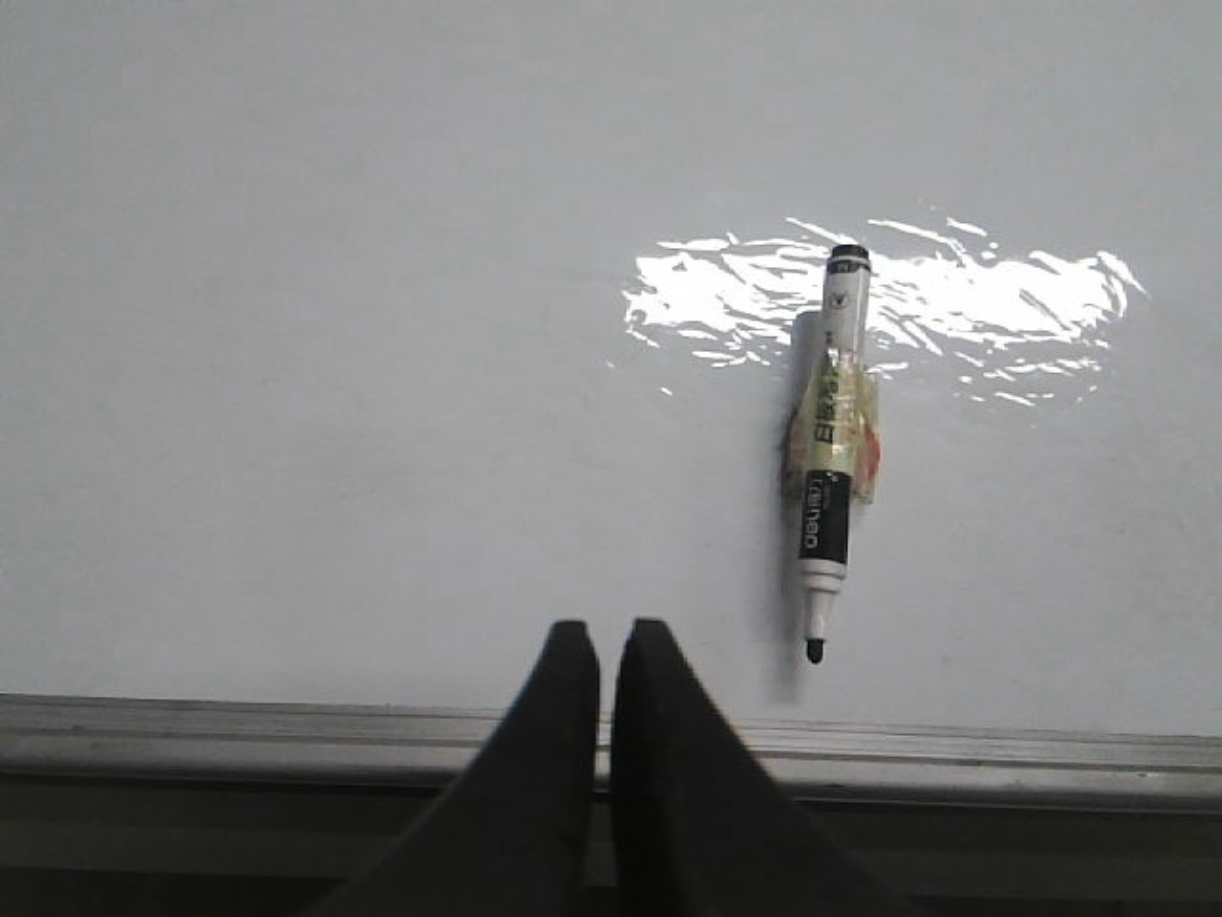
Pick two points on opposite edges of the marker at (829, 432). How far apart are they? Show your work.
Actual size ≈ 13.5 cm
Opposite edges: (816, 663), (841, 246)
Apparent size = sqrt((841 - 816)^2 + (663 - 246)^2) = 418 px
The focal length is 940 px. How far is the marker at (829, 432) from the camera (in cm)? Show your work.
Distance from the camera = focal length * actual size / apparent size = 940 * 13.5 / 418 = 30.4 cm
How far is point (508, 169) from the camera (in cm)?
34.5
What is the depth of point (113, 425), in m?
0.30
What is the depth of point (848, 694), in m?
0.29
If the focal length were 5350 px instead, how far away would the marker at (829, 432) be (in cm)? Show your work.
Distance from the camera = focal length * actual size / apparent size = 5350 * 13.5 / 418 = 172.8 cm
